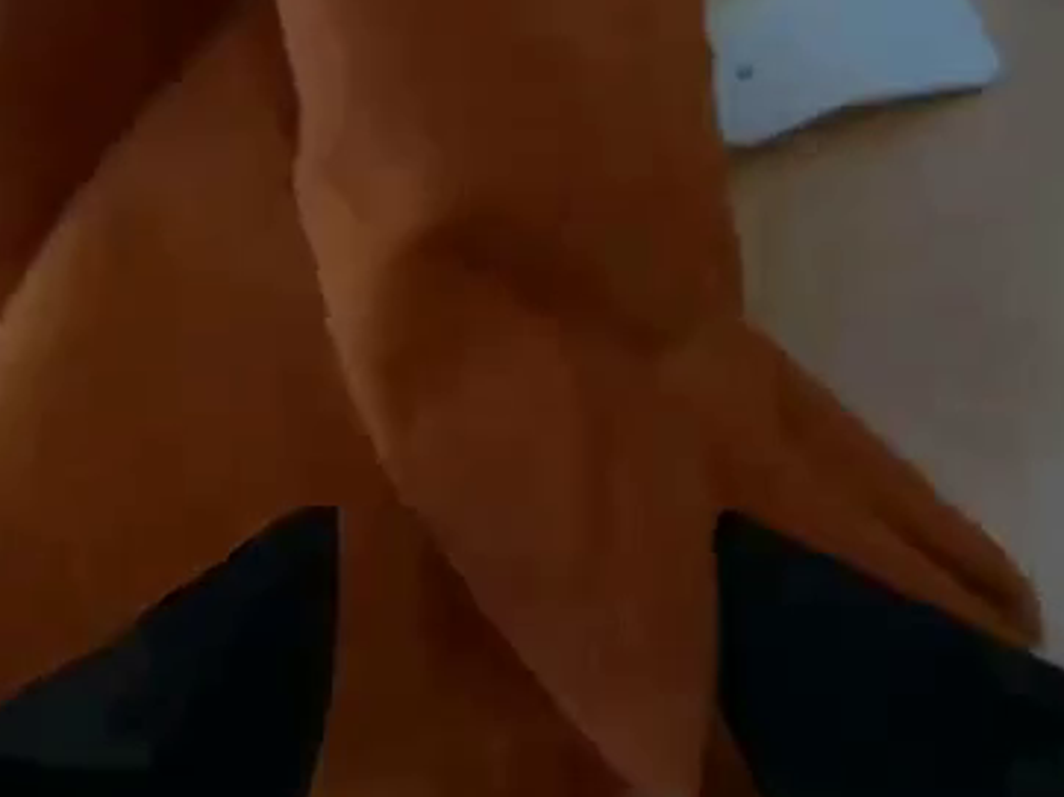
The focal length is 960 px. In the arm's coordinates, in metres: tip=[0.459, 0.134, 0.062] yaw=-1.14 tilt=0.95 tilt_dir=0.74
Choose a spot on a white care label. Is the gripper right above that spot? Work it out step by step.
White care label: pixel (859, 33)
Spot straight below the gripper: (513, 552)
Error right in the image ≈ 0.061 m
Error up in the image ≈ 0.114 m
Image right, in the arm's axes = (cos(yaw), sin(yaw)) = (cos(-1.14), sin(-1.14)) = (0.418, -0.909)
Image up, in the arm's axes = (-sin(yaw), cos(yaw)) = (0.909, 0.418)
Move = error right × image right + error up × image up = 0.061 × (0.418, -0.909) + 0.114 × (0.909, 0.418) = (0.129, -0.008) m
Goal = tip + move = (0.459, 0.134) + (0.129, -0.008) = (0.588, 0.126) m
Distance to move = √(0.129² + (-0.008)²) = 0.129 m
Lined up (within 0.02 m)? 0.129 ≥ 0.02, so no
